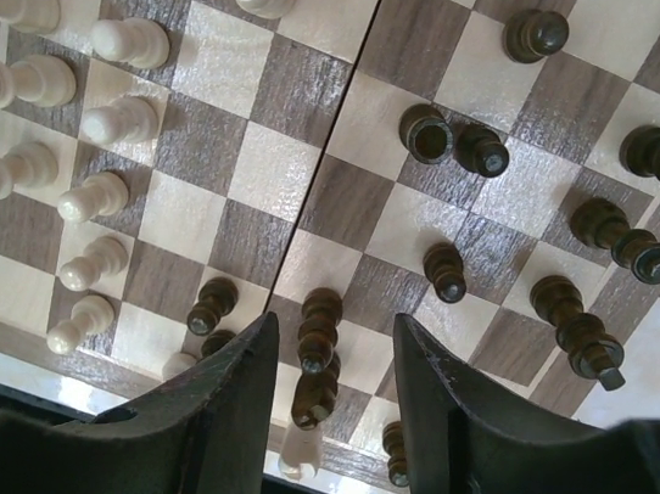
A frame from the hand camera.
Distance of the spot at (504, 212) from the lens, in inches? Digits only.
6.9
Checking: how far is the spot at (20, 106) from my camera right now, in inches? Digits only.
7.2
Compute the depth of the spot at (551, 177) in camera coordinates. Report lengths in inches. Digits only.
6.7
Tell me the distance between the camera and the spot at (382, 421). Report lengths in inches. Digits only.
8.5
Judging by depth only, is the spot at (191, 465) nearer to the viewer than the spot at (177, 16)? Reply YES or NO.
YES
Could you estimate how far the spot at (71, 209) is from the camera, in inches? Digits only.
6.5
